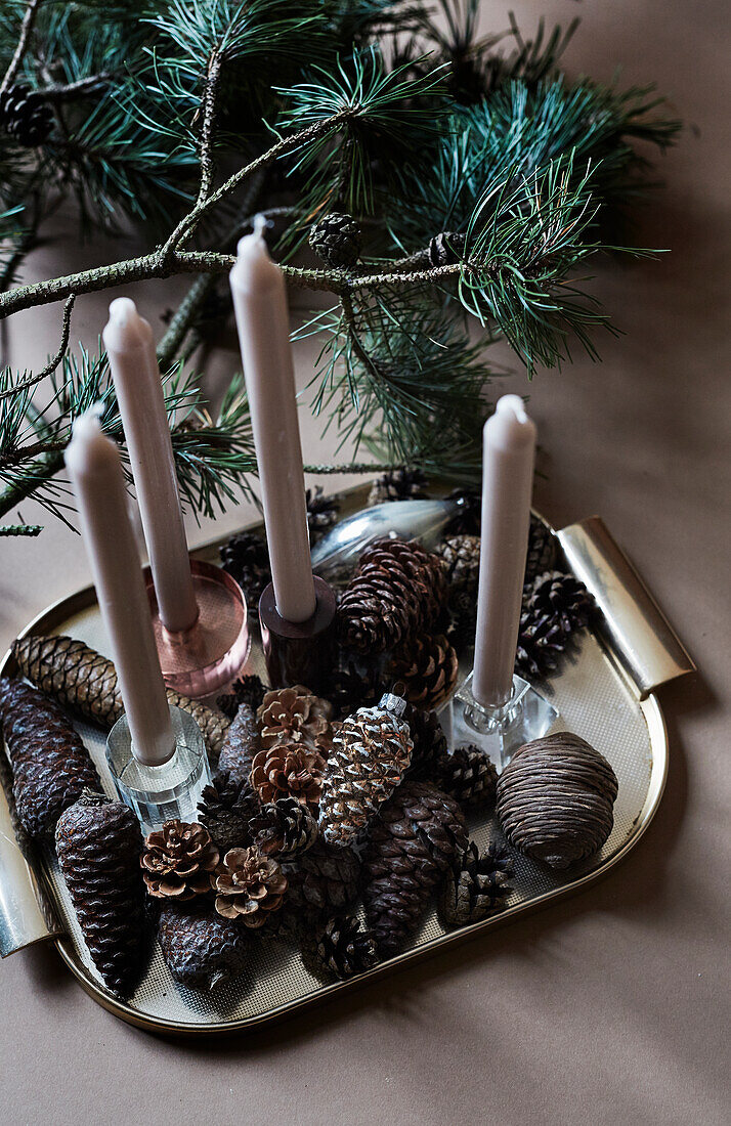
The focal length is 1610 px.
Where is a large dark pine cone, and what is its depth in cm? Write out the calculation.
Pixel: (105, 885)
Endpoints: (88, 790), (126, 995)
Apparent size = √((126 − 88)² + (995 − 790)²) = 208 px
Actual size ≈ 9.7 cm
Depth = focal length × actual size / apparent size = 1610 × 9.7 / 208 = 75.1 cm
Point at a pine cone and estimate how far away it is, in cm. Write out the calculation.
Pixel: (96, 685)
Endpoints: (12, 651), (224, 734)
Apparent size = √((224 − 12)² + (734 − 651)²) = 228 px
Actual size ≈ 11.8 cm
Depth = focal length × actual size / apparent size = 1610 × 11.8 / 228 = 83.3 cm
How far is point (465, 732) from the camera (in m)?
0.828
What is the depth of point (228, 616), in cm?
84.8
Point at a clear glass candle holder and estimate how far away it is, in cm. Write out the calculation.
Pixel: (162, 779)
Endpoints: (156, 828), (171, 706)
Apparent size = √((171 − 156)² + (828 − 706)²) = 123 px
Actual size ≈ 5.9 cm
Depth = focal length × actual size / apparent size = 1610 × 5.9 / 123 = 77.2 cm
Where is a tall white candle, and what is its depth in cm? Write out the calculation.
Pixel: (274, 420)
Endpoints: (258, 217), (299, 619)
Apparent size = √((299 − 258)² + (619 − 217)²) = 404 px
Actual size ≈ 17.5 cm
Depth = focal length × actual size / apparent size = 1610 × 17.5 / 404 = 69.7 cm
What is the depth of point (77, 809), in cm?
76.4
